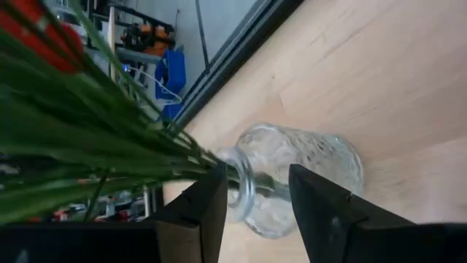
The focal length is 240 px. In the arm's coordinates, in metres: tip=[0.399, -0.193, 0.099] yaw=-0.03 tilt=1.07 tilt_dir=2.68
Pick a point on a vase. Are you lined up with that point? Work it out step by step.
Vase: at (273, 146)
Spot straight below the gripper: (376, 160)
Gap right in the image ≈ -0.018 m
Gap up in the image ≈ 0.010 m
Image right, in the arm's axes = (cos(yaw), sin(yaw)) = (cos(-0.03), sin(-0.03)) = (1.000, -0.030)
Image up, in the arm's axes = (-sin(yaw), cos(yaw)) = (0.030, 1.000)
Move = gap right × image right + gap up × image up = -0.018 × (1.000, -0.030) + 0.010 × (0.030, 1.000) = (-0.018, 0.011) m
Goal = tip + move = (0.399, -0.193) + (-0.018, 0.011) = (0.381, -0.182) m
Distance to move = √((-0.018)² + 0.011²) = 0.021 m
Lined up (within 0.02 m)? 0.021 ≥ 0.02, so no
